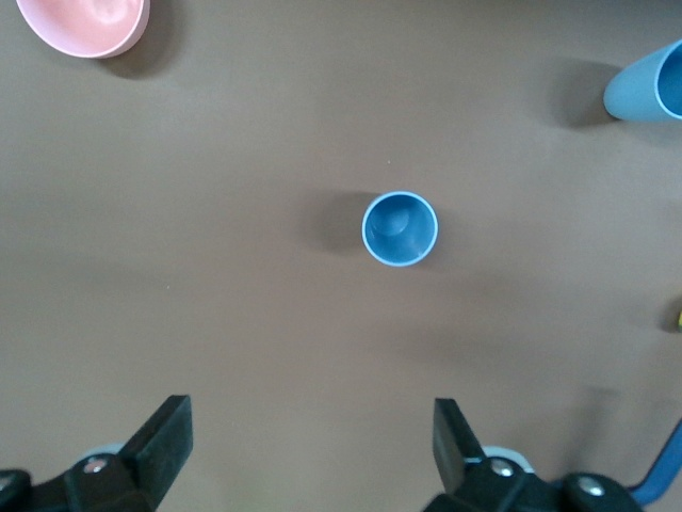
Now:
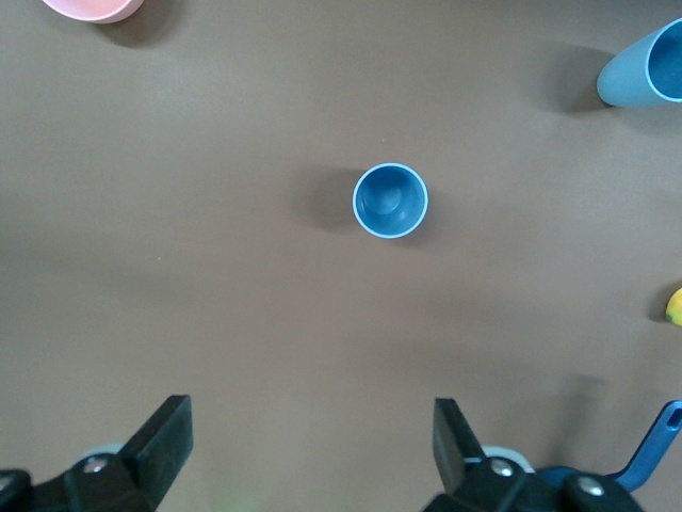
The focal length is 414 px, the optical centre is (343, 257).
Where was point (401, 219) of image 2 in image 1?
[410, 244]
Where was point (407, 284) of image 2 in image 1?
[417, 304]
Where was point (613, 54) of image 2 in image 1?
[620, 68]
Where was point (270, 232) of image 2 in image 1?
[277, 257]
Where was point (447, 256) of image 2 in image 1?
[456, 275]
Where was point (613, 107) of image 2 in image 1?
[620, 120]
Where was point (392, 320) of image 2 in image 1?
[403, 340]
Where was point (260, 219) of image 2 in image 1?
[267, 244]
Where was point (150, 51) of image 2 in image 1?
[151, 82]
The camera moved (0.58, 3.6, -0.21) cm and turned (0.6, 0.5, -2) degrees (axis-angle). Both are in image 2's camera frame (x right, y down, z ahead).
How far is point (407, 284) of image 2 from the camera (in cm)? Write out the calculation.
In image 1: (417, 304)
Lens distortion: small
Corrected for the turn = (417, 304) rotated by (-0.6, -0.5, 2) degrees = (412, 311)
Shift in y = 311 - 284 = 27 px
Pixels from centre = 311 - 257 = 54 px
Depth = (focal length × move down - pixels from centre × move ahead) / shift = (414 × 3.6 - 54 × (-0.21)) / 27 = (1490.4 - (-11.34)) / 27 = 1501.74 / 27 = 55.6 cm
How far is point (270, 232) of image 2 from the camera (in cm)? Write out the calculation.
In image 1: (277, 257)
Lens distortion: small
Corrected for the turn = (277, 257) rotated by (-0.6, -0.5, 2) degrees = (273, 259)
Shift in y = 259 - 232 = 27 px
Pixels from centre = 259 - 257 = 2 px
Depth = (focal length × move down - pixels from centre × move ahead) / shift = (414 × 3.6 - 2 × (-0.21)) / 27 = (1490.4 - (-0.42)) / 27 = 1490.82 / 27 = 55.2 cm
